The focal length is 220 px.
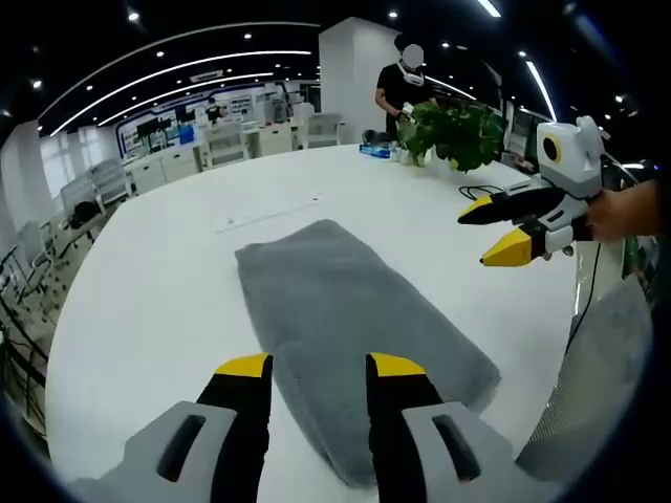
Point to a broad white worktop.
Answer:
[136, 274]

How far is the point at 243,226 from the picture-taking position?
1.396 ft

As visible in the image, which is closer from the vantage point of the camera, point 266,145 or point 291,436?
point 291,436

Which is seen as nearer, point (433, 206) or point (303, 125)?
point (433, 206)

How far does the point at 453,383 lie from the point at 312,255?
25.8 cm

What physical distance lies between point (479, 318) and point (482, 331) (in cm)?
2.3

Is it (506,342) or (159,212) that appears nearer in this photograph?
(506,342)

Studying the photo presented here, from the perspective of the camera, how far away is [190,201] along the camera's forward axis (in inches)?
21.78

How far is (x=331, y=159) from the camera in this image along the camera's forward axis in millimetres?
849

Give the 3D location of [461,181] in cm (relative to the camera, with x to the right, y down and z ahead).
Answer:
(50.1, -28.4, 70.4)

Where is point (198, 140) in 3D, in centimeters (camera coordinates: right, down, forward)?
(-169.3, -149.3, 222.8)

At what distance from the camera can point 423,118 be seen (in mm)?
645

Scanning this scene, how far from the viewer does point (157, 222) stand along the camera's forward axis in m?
0.465

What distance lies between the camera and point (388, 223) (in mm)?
431

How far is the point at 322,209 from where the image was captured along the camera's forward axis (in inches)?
18.87

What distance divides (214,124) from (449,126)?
2975 mm

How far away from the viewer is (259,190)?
0.583 m

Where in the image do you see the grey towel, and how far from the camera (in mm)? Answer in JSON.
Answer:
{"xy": [351, 324], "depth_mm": 245}

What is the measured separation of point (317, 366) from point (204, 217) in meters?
0.437
